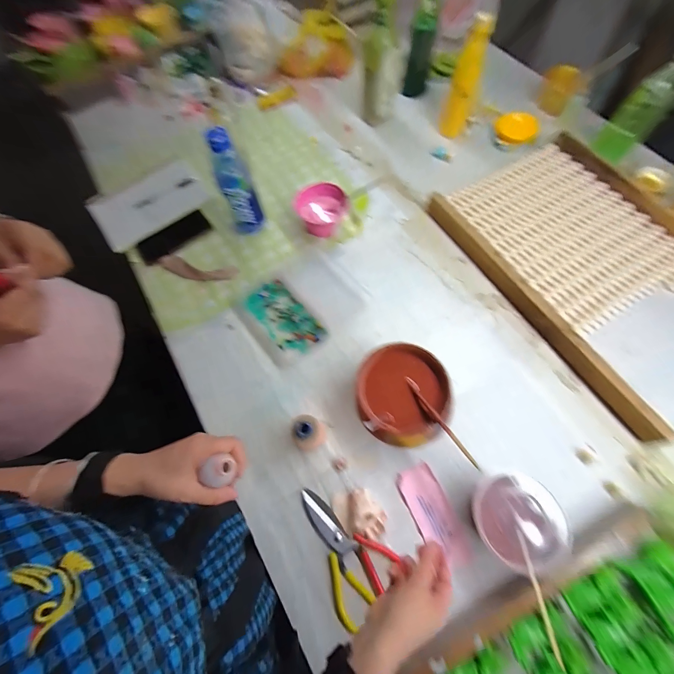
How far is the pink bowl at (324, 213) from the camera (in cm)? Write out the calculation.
Opposite edges: (321, 182), (321, 238)
Actual size ~ 12.3 cm
Apparent size = 238 - 182 = 56 px
Focal length ~ 300 px
Distance from the camera = focal length * actual size / apparent size = 300 * 12.3 / 56 = 65.9 cm
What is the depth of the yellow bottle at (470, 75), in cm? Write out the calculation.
Opposite edges: (486, 13), (449, 139)
Actual size ~ 30.1 cm
Apparent size = sqrt((486 - 449)**2 + (139 - 13)**2) = 131 px
Distance from the camera = focal length * actual size / apparent size = 300 * 30.1 / 131 = 68.9 cm
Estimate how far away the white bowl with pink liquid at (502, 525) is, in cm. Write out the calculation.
Opposite edges: (521, 474), (522, 575)
Actual size ~ 14.2 cm
Apparent size = sqrt((522 - 521)**2 + (575 - 474)**2) = 101 px
Distance from the camera = focal length * actual size / apparent size = 300 * 14.2 / 101 = 42.2 cm
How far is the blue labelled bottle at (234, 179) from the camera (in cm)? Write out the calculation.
Opposite edges: (210, 127), (256, 233)
Actual size ~ 22.6 cm
Apparent size = sqrt((256 - 210)**2 + (233 - 127)**2) = 116 px
Distance from the camera = focal length * actual size / apparent size = 300 * 22.6 / 116 = 58.4 cm
